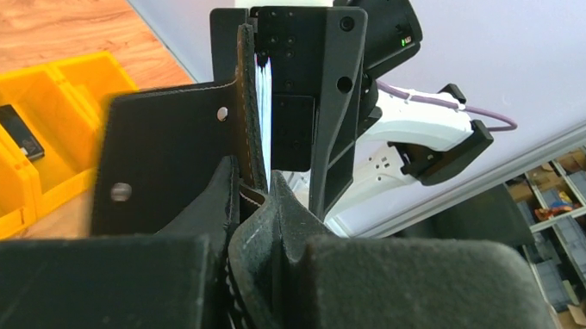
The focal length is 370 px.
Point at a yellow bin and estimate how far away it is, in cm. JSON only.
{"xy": [63, 128], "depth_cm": 54.0}
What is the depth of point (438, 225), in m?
2.407
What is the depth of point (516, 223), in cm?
221.5
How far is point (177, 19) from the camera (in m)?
0.945
